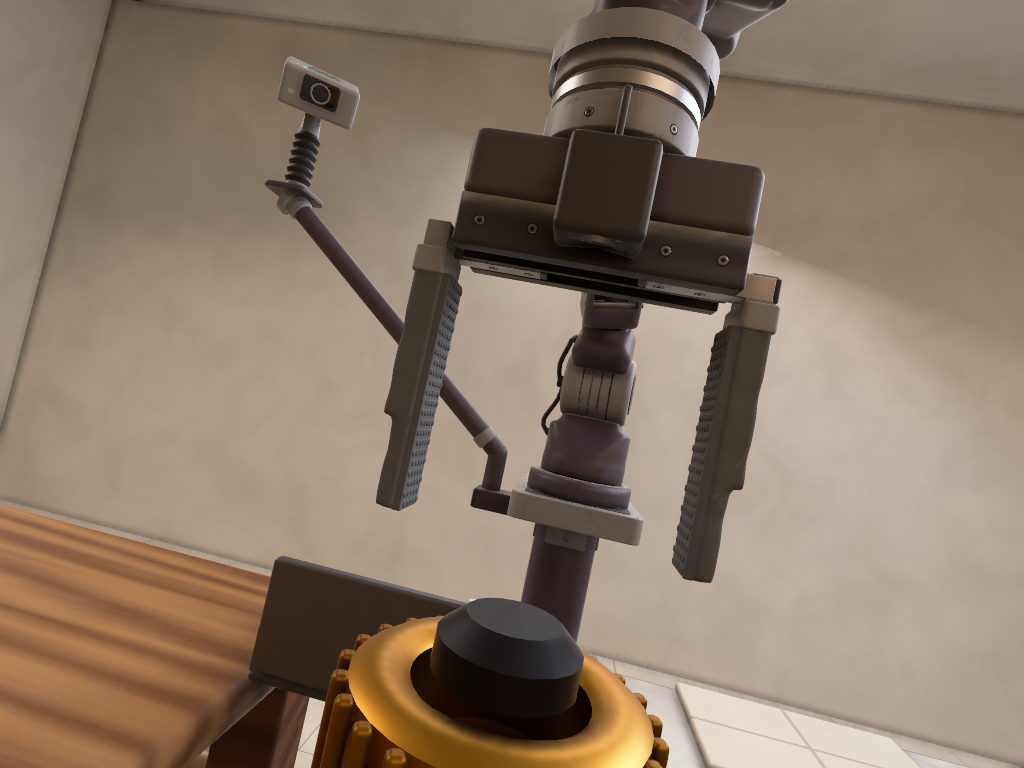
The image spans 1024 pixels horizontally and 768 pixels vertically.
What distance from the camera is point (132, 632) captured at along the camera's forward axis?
398 mm

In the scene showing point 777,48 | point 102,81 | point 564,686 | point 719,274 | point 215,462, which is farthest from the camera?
point 102,81

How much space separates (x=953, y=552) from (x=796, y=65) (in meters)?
2.411

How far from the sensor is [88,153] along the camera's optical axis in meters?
3.159

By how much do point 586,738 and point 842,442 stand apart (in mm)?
2888

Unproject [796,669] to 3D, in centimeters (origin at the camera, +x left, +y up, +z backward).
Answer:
(-133.1, -133.6, -253.7)

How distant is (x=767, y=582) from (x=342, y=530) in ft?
6.957

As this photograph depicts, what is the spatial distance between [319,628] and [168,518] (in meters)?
3.157

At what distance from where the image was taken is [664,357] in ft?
8.898

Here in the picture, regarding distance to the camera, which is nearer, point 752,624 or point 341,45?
point 752,624

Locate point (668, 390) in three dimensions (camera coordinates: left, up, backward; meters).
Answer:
(-0.779, -0.032, -2.698)

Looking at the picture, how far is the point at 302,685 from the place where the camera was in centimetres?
35.6

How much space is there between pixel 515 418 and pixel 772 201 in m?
1.687

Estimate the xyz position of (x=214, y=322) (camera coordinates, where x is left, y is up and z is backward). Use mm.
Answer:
(1642, 339, -2991)

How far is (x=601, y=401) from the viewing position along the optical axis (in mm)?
644

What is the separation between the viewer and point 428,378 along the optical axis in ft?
0.717

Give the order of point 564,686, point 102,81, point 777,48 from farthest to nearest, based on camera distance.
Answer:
1. point 102,81
2. point 777,48
3. point 564,686

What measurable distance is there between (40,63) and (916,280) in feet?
15.228

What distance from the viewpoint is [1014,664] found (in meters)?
2.440

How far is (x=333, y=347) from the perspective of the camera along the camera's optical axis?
2905 millimetres

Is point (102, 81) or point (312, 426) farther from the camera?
point (102, 81)

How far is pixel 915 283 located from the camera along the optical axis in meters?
2.610

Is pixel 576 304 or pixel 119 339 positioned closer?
pixel 576 304
